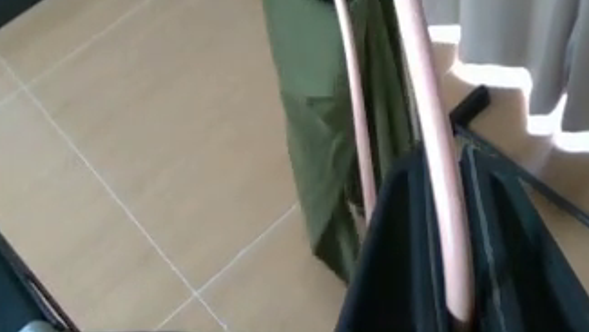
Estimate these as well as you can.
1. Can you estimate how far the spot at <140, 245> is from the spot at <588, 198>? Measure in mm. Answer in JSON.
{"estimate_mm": 886}
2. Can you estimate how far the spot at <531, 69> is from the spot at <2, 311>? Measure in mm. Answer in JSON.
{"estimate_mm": 961}
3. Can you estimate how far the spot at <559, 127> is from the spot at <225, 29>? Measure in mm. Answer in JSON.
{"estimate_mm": 812}
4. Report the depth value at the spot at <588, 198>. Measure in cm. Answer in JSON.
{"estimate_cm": 100.6}
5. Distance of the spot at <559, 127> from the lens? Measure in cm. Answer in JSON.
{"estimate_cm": 108.3}
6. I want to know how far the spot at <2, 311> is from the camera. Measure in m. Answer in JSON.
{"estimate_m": 0.473}
